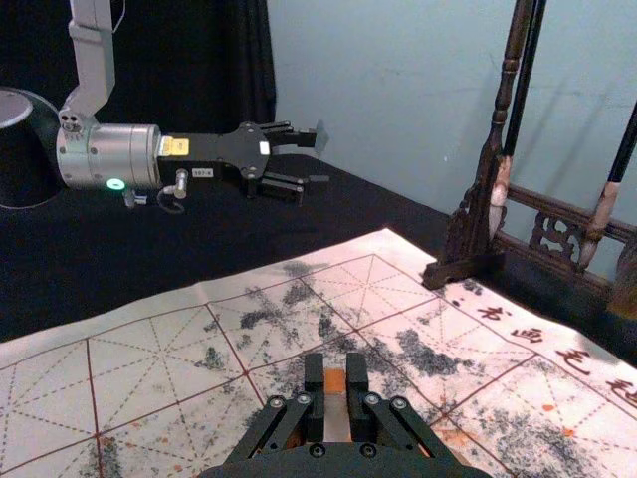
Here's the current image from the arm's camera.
From this vantage point, how far off is the spot at (132, 71) in centimeters? Tell me briefly.
The spot at (132, 71) is at a depth of 83.9cm.
What's the range from the camera to the spot at (292, 208) in centimeters? Answer in a sentence.
Seen from the camera, the spot at (292, 208) lies at a depth of 57.7cm.
I'd like the distance from the camera to the spot at (473, 241). Use centimeters. Answer in a sentence.
The z-distance from the camera to the spot at (473, 241) is 37.8cm.
Say how far the spot at (204, 314) is from the spot at (170, 117). Use centimeters. Answer in a sentence.
The distance separating the spot at (204, 314) and the spot at (170, 117) is roughly 70.4cm.
Order the spot at (178, 284) and the spot at (170, 117) by distance to the camera: which is closest? Answer in a sentence.
Between the spot at (178, 284) and the spot at (170, 117), the lens is nearest to the spot at (178, 284).
How far does the camera sit from the spot at (116, 298) in centimeters? Answer in a sentence.
Seen from the camera, the spot at (116, 298) lies at a depth of 37.1cm.
